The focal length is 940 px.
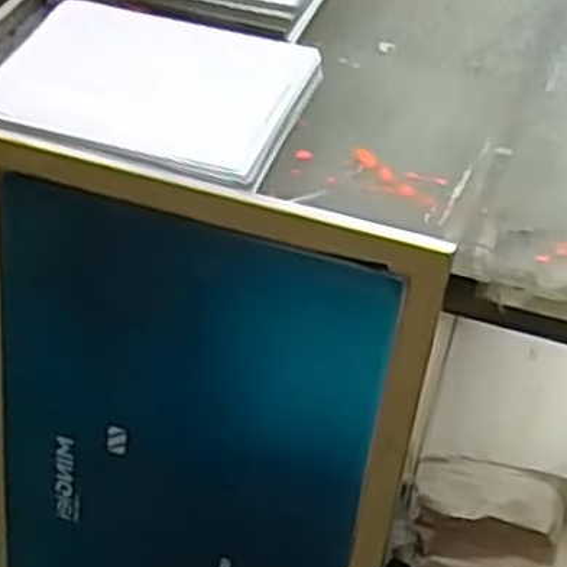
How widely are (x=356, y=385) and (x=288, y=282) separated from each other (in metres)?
0.16

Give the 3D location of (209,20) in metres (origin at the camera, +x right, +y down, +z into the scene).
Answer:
(-0.098, -0.346, 1.262)

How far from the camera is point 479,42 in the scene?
4.203ft

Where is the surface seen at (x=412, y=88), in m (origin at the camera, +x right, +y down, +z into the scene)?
(0.166, -0.249, 1.212)

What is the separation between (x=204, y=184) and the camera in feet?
3.48

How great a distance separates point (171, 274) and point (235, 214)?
0.13m

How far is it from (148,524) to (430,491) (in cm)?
39.0

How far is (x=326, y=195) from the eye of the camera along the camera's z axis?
42.14 inches

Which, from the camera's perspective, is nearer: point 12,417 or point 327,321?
point 327,321

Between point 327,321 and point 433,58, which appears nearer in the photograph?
point 327,321

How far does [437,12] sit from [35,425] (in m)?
0.79

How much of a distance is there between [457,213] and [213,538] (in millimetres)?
566

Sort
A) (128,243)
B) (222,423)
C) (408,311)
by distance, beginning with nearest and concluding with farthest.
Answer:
(408,311)
(128,243)
(222,423)

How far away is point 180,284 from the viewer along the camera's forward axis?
1140mm

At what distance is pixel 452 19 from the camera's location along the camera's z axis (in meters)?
1.32

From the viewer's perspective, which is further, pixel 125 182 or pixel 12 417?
pixel 12 417

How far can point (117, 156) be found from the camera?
108.8cm

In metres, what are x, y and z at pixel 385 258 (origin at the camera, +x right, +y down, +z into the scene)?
(0.109, -0.027, 1.007)

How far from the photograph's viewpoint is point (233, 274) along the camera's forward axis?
1.13 meters

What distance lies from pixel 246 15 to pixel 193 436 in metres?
0.56

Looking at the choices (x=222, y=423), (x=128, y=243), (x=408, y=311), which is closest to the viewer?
(x=408, y=311)

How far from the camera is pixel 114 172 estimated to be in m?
1.09

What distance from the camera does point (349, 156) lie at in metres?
1.12
